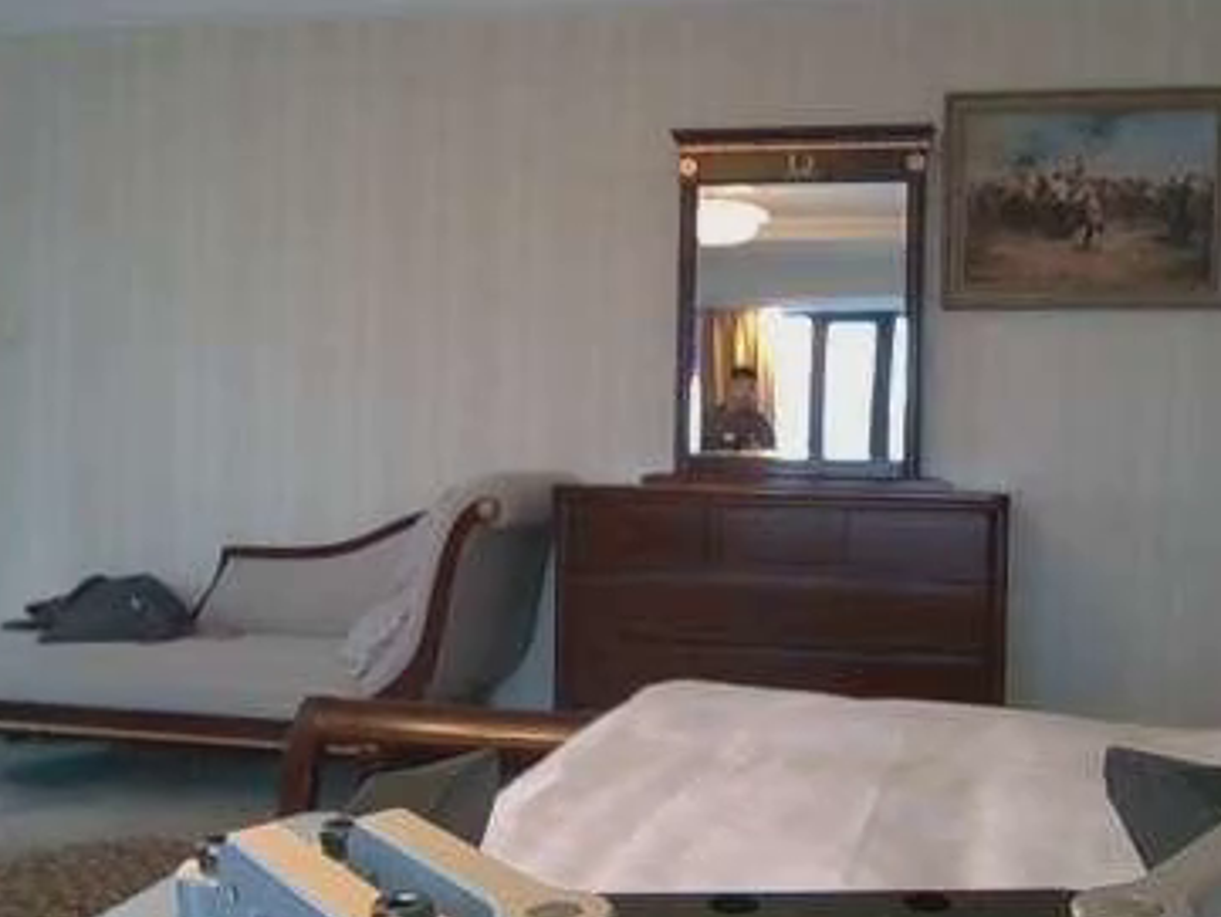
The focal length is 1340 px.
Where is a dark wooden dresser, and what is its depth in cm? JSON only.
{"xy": [857, 590], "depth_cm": 317.0}
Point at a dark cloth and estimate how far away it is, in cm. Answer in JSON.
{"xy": [136, 607], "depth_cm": 363.8}
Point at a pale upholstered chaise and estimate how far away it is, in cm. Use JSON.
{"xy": [414, 607], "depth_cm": 312.5}
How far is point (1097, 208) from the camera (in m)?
3.48
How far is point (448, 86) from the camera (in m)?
3.75
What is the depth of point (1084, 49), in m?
3.49
